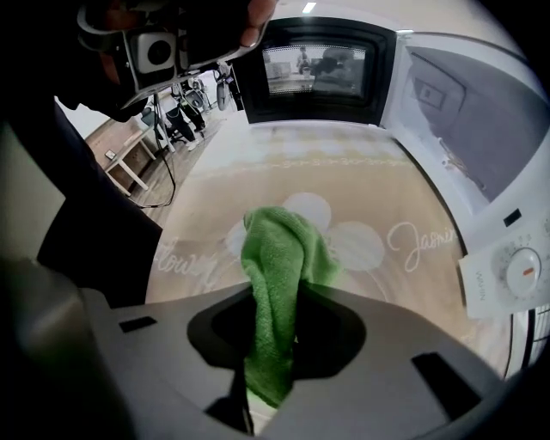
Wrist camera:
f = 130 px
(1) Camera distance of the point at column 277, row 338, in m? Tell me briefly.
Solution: Approximately 0.076 meters.
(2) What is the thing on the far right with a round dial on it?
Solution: A white microwave
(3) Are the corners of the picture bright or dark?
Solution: Dark, nearly black
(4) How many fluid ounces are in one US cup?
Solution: 8 fluid ounces
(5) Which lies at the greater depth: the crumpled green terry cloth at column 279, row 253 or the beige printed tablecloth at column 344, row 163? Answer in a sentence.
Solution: My answer is the beige printed tablecloth.
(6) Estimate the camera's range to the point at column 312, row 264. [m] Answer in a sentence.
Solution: It's 0.104 meters away.
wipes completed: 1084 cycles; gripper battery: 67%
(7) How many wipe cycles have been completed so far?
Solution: 1084 cycles
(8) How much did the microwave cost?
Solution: I can't tell its price from a photo.
